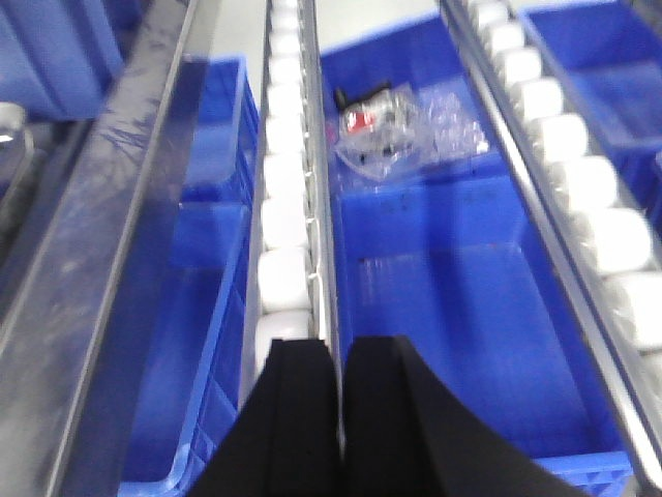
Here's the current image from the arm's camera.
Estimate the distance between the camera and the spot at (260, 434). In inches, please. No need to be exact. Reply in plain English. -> Looks like 3 inches.
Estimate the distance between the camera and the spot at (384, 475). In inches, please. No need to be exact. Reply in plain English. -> Looks like 3 inches.
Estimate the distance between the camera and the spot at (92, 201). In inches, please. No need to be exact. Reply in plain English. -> Looks like 10 inches.
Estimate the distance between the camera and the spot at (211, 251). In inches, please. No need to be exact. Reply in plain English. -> Looks like 36 inches.
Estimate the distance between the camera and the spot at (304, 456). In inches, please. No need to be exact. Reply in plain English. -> Looks like 3 inches.
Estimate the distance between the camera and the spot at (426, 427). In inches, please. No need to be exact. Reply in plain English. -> Looks like 3 inches.
